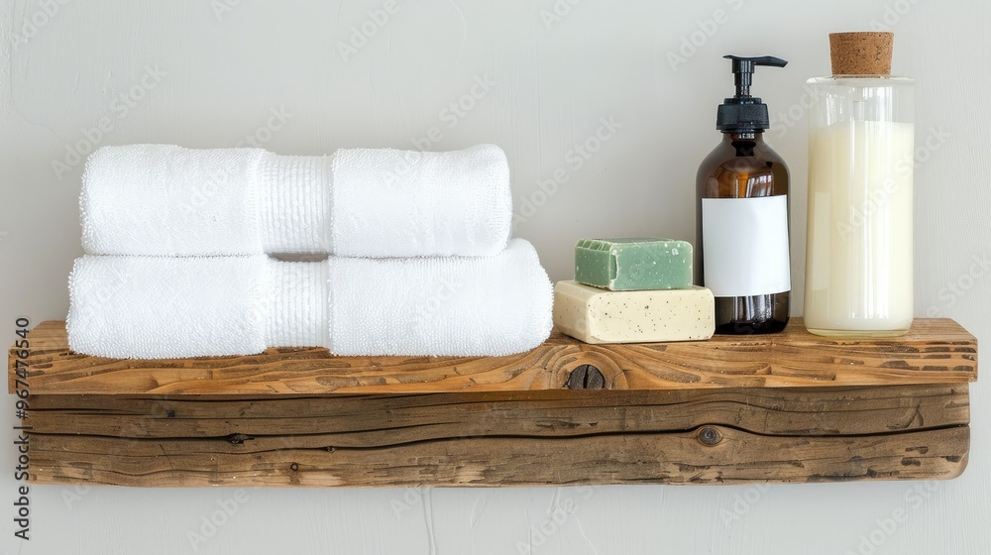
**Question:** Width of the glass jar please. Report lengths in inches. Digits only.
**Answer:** 2.8

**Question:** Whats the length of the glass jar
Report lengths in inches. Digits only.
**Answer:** 7.0

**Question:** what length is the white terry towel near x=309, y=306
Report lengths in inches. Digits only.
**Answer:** 12.5

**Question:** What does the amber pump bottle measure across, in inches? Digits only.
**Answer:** 2.5

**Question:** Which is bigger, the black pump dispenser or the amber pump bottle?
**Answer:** amber pump bottle

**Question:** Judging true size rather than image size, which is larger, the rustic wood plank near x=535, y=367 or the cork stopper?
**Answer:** rustic wood plank

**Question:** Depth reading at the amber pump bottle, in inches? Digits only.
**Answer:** 32.9

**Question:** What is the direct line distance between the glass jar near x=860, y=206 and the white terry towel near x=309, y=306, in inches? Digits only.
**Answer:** 15.1

